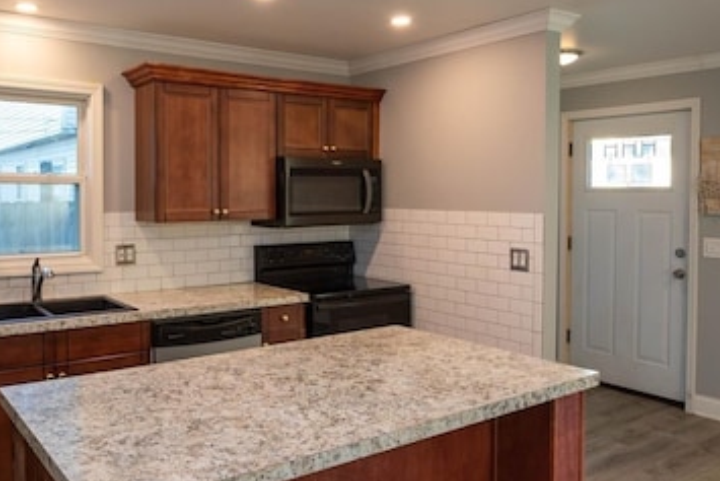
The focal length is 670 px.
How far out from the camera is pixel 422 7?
10.8 feet

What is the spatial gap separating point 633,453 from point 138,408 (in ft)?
10.5

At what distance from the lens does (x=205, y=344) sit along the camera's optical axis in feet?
11.1

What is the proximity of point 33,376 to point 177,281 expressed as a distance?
3.94 ft

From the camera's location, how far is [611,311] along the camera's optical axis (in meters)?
5.22

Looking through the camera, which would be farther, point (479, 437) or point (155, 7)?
point (155, 7)

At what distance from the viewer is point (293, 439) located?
1504mm

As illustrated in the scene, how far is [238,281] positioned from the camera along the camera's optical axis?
4.23 meters

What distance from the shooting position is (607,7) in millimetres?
3364

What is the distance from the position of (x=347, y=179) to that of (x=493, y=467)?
7.80 ft

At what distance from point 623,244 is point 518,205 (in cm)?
186

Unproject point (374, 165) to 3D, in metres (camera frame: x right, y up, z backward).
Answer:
(0.08, 0.48, -4.33)

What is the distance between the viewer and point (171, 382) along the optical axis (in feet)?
6.28

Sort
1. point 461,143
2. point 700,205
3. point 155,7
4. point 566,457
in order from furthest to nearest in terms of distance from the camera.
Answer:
point 700,205
point 461,143
point 155,7
point 566,457

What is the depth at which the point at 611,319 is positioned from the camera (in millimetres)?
5228

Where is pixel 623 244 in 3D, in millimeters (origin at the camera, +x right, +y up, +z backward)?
(1910, -24, -5113)

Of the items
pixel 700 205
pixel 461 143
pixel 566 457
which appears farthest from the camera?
pixel 700 205

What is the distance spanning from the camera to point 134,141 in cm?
375

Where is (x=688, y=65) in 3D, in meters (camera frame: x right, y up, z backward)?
(2.16, 1.16, -4.62)

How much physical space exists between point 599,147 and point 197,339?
3450 mm

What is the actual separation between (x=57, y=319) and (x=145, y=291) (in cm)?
93

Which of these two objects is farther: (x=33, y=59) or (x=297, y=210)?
(x=297, y=210)

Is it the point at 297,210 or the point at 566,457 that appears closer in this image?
the point at 566,457
